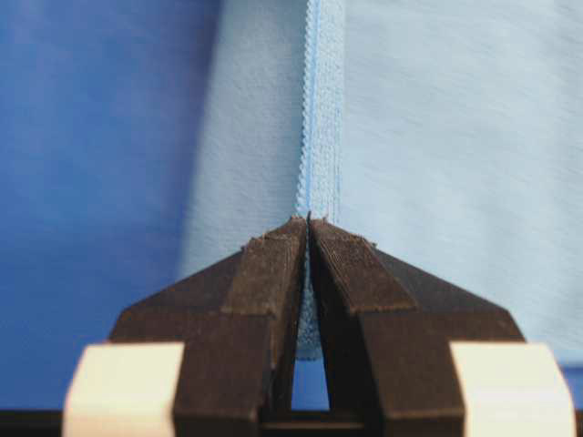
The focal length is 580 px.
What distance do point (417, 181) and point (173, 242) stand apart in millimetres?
95

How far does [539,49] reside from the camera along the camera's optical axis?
23.7cm

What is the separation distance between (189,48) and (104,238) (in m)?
0.085

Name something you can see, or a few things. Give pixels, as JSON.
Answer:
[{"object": "stitched hem", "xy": [321, 137]}]

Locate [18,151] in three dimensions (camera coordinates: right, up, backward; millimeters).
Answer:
(-102, 25, -224)

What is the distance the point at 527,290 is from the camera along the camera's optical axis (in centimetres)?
21.2

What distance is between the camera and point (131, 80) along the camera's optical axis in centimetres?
23.3

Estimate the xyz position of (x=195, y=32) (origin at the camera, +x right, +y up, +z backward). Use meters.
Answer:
(-0.035, 0.076, -0.239)

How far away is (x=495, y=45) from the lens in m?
0.236

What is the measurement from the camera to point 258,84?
9.16 inches

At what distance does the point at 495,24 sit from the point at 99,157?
169 mm

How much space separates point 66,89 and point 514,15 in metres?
0.185

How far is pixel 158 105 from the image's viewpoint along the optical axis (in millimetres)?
231

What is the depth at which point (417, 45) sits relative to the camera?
0.771 feet

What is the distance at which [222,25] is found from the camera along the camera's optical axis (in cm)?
24.0
